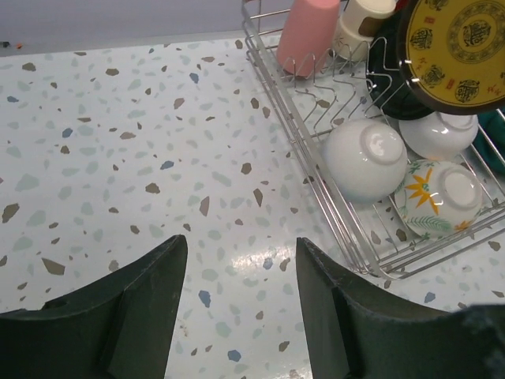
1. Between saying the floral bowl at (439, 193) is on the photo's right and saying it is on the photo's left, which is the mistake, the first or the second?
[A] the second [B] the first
[A] the second
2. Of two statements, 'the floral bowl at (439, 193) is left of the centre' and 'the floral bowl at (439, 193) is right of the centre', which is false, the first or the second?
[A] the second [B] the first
[B] the first
